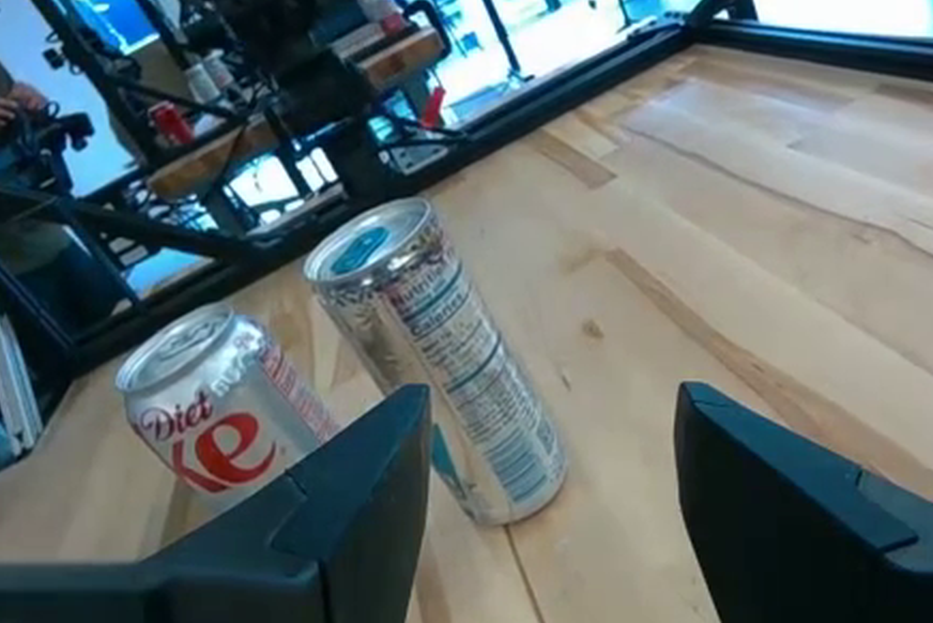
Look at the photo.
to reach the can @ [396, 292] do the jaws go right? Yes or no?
no
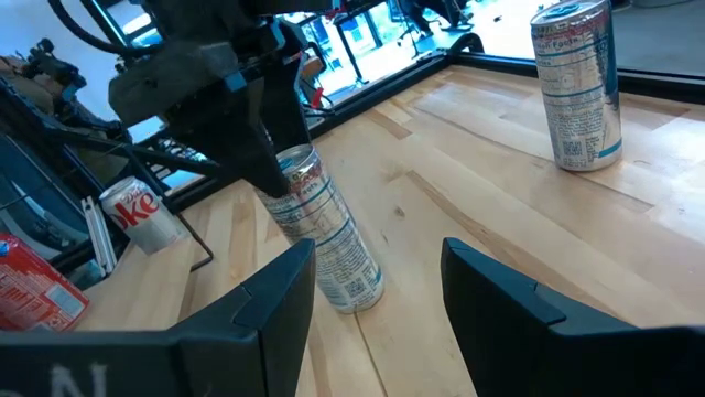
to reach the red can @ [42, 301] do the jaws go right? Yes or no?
no
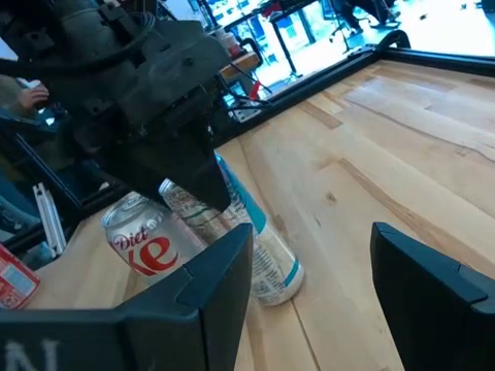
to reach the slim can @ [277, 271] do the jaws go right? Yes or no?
no
